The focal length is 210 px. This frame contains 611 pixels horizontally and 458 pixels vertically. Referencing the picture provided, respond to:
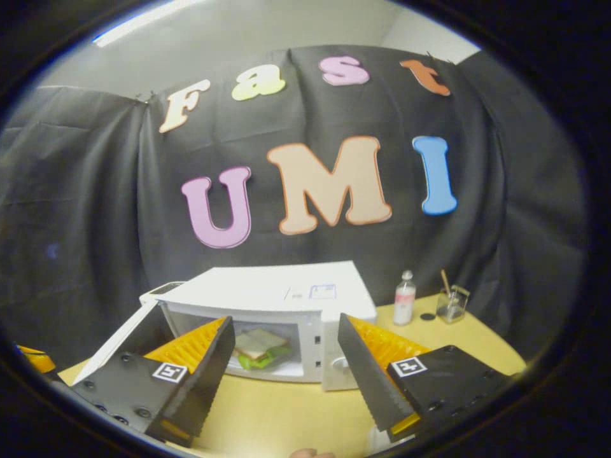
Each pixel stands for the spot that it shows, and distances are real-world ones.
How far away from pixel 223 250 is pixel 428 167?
0.981 meters

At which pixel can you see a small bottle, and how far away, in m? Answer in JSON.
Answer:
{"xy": [405, 298], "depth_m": 0.666}

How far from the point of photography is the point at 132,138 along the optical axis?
2.245 ft

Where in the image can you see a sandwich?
[258, 348]

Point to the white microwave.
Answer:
[282, 293]

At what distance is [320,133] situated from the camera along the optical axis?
0.754 m

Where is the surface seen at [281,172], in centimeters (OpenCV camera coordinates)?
(-9.2, -26.0, 78.6)

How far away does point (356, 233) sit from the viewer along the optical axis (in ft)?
2.632

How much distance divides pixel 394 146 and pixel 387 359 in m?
0.866

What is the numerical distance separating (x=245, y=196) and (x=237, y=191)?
0.049 meters

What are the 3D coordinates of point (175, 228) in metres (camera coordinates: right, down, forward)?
(-0.564, -0.008, 0.760)

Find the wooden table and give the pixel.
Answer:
(282, 413)

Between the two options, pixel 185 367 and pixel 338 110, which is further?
pixel 338 110

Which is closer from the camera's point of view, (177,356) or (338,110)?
(177,356)

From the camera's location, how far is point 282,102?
748 mm

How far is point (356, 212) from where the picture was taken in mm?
787

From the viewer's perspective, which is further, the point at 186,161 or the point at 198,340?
the point at 186,161

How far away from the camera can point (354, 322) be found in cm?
12.7

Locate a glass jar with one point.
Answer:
[450, 306]

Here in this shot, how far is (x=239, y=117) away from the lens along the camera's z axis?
769mm

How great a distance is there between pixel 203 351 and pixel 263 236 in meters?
0.755

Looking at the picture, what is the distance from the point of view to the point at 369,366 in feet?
0.258
